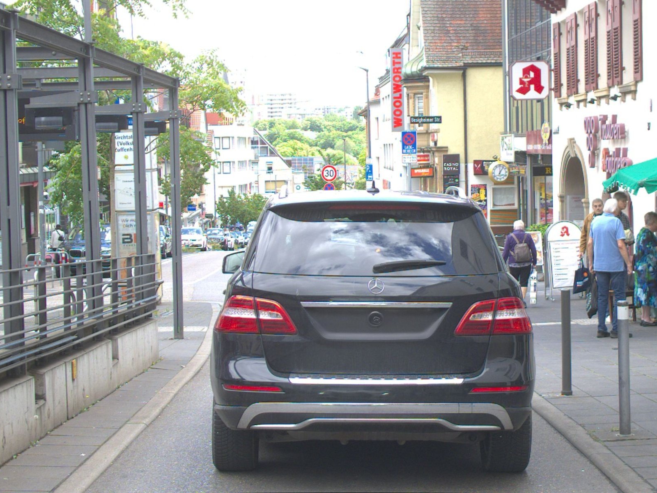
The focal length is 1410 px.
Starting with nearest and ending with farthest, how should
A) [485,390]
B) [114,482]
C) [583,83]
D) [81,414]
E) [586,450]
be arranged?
[485,390] → [114,482] → [586,450] → [81,414] → [583,83]

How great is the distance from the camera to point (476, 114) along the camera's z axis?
55898mm

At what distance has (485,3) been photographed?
57.4 meters

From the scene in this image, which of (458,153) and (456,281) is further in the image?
(458,153)

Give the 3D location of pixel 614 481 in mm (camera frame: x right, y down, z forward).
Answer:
(1721, 1403, 8454)

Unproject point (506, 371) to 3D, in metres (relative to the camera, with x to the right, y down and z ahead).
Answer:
(0.98, 0.68, 7.72)

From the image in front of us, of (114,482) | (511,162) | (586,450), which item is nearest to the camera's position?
(114,482)

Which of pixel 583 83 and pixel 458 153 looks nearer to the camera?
pixel 583 83

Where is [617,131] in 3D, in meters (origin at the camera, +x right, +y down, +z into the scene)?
(4.79, -1.89, 23.21)

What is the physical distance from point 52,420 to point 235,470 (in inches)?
77.3

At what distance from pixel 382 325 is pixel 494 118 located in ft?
161

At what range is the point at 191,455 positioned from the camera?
933 cm

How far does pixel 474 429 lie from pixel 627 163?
1560 centimetres

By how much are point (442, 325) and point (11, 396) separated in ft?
9.16

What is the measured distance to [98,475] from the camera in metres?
8.54

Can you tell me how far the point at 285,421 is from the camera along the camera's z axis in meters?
7.64

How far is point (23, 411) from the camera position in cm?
890

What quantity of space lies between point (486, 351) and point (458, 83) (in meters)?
48.7

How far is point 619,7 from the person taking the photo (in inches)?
954

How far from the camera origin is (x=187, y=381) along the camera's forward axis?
45.5ft

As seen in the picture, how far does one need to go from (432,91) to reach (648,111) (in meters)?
38.0

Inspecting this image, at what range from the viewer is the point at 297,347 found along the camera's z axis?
7738 millimetres

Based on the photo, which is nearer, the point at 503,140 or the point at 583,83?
the point at 583,83
